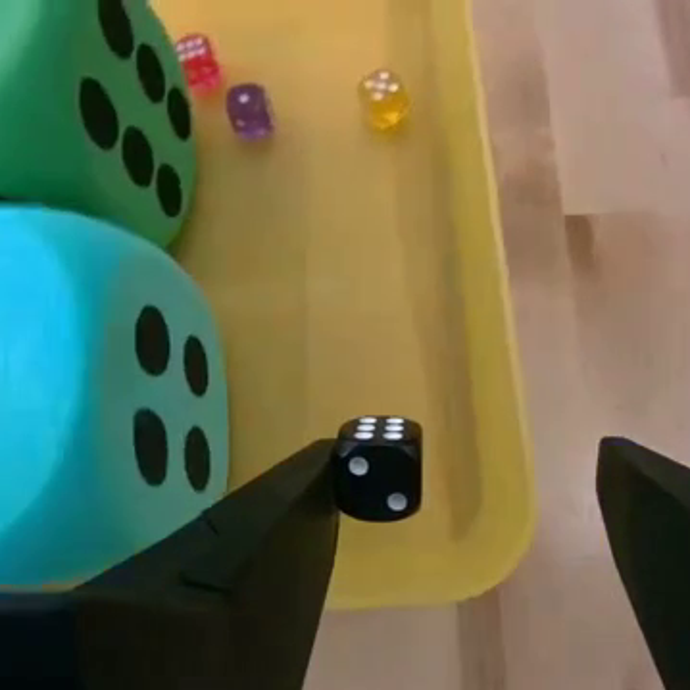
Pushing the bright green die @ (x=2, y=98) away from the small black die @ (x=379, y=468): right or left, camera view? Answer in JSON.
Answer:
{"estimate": "left"}
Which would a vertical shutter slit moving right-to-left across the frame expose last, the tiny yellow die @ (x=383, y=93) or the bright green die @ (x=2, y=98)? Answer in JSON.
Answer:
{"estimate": "the bright green die"}
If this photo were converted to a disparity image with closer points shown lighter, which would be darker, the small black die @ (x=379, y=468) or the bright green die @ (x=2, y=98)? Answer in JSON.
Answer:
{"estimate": "the bright green die"}
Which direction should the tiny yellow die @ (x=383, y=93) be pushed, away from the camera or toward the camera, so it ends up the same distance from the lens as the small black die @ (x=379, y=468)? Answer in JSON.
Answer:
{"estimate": "toward the camera"}
